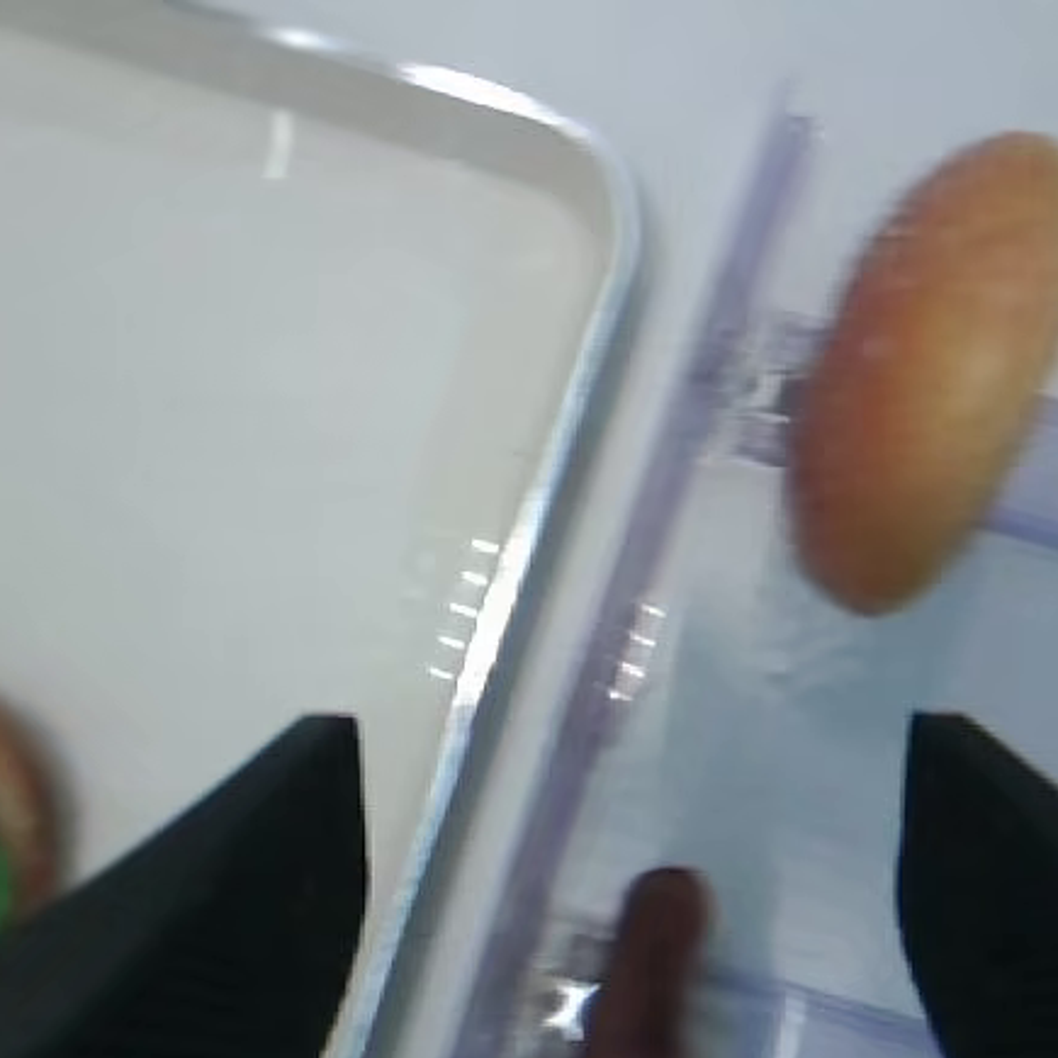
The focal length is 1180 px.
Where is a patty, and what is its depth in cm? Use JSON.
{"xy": [631, 1013], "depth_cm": 24.9}
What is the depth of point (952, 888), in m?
0.106
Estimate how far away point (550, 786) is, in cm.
26.8
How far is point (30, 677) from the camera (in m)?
0.269
